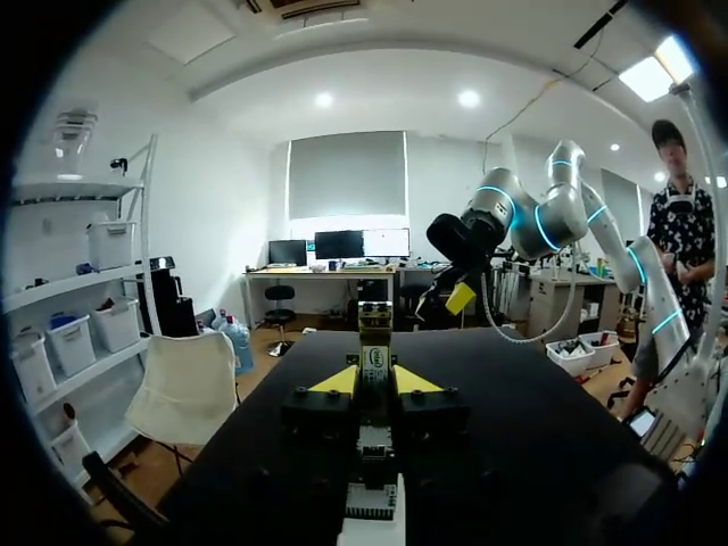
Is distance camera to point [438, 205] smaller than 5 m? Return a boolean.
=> true
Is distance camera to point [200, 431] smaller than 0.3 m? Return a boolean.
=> false
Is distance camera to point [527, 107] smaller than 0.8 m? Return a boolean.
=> false
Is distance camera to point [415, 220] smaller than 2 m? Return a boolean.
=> false
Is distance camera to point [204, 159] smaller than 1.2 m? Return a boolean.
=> false
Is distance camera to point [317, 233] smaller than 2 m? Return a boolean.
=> false
